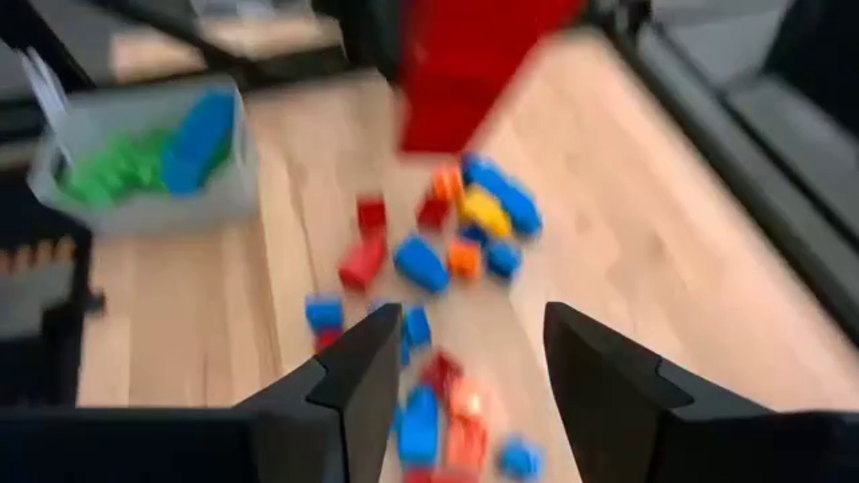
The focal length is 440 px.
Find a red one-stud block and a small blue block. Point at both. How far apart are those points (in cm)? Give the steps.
Red one-stud block: pixel (365, 259), depth ≈ 43.5 cm
Small blue block: pixel (502, 254), depth ≈ 43.7 cm
Gap in the image plane ≈ 13.7 cm
Depth gap = 43.7 - 43.5 = 0.2 cm
Distance = √(gap in the image plane² + depth gap²) = √(13.7² + 0.2²) = 13.7 cm
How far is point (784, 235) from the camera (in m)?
0.466
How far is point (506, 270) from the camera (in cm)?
43.6
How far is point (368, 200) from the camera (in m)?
0.478
